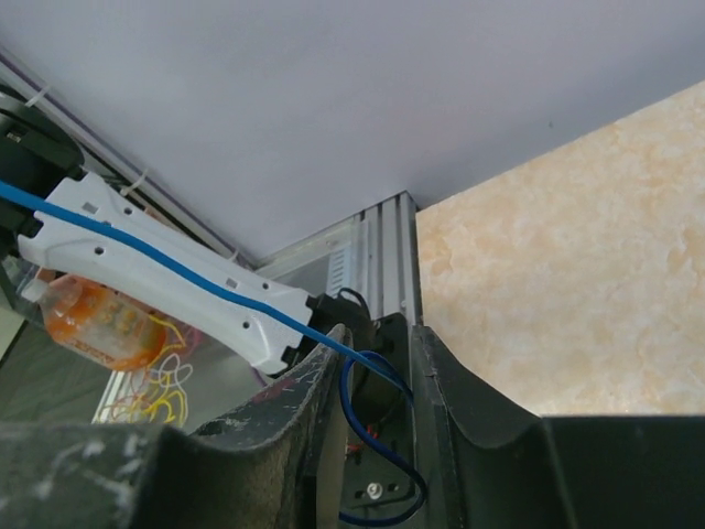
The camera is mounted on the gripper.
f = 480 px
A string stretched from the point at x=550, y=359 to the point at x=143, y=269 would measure 33.7 cm.
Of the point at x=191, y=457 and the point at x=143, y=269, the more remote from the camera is the point at x=143, y=269.
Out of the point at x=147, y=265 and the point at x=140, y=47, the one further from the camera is the point at x=140, y=47.
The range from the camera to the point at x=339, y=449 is 12.1 cm.
